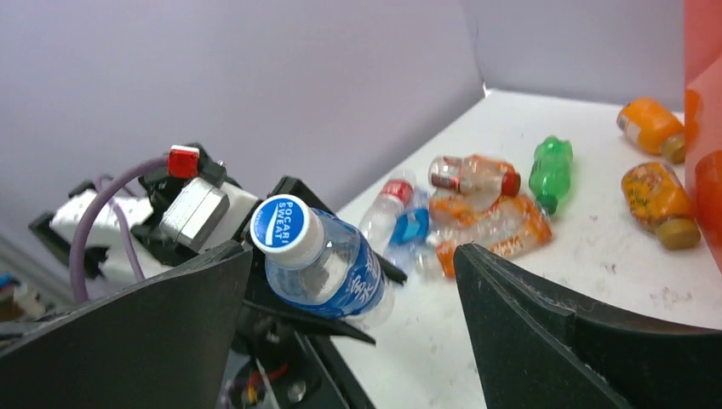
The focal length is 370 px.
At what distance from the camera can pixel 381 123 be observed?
2.925 ft

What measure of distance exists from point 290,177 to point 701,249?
0.507m

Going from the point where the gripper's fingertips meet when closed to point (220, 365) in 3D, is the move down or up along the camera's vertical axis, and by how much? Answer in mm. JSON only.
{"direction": "down", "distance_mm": 35}

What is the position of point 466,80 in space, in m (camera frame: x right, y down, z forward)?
(0.285, -0.326, 0.973)

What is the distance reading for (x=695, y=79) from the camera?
1.296 ft

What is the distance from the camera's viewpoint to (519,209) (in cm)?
56.8

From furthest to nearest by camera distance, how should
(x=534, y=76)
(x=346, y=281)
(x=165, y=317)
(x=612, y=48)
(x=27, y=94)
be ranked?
1. (x=534, y=76)
2. (x=612, y=48)
3. (x=27, y=94)
4. (x=346, y=281)
5. (x=165, y=317)

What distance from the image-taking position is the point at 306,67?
76.0cm

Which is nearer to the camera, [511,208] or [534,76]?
[511,208]

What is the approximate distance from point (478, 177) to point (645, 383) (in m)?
0.583

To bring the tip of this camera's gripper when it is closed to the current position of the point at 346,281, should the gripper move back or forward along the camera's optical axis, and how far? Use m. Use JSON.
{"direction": "forward", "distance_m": 0.045}

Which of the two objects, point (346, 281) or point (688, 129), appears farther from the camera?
point (688, 129)

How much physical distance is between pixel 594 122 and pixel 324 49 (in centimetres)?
55.3

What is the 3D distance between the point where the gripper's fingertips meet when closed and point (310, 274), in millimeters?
42

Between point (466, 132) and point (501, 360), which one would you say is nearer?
point (501, 360)

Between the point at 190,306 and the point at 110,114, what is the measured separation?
672mm

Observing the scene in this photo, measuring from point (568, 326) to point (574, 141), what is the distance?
737mm

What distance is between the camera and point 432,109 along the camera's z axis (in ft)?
3.127

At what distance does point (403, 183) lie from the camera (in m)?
0.748

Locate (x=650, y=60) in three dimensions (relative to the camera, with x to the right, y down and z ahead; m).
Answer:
(0.504, -0.248, 0.630)

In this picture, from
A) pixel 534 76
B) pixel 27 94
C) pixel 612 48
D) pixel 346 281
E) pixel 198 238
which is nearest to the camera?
pixel 346 281

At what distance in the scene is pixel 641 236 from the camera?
493 millimetres

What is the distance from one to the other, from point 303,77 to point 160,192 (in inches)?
20.27

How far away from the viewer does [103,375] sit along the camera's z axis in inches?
2.57

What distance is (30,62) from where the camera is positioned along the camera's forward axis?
1.819 ft

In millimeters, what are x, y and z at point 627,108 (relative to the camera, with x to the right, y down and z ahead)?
(446, -157, 604)

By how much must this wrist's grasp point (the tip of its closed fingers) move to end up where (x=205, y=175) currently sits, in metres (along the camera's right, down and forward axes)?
(-0.100, -0.037, 0.099)
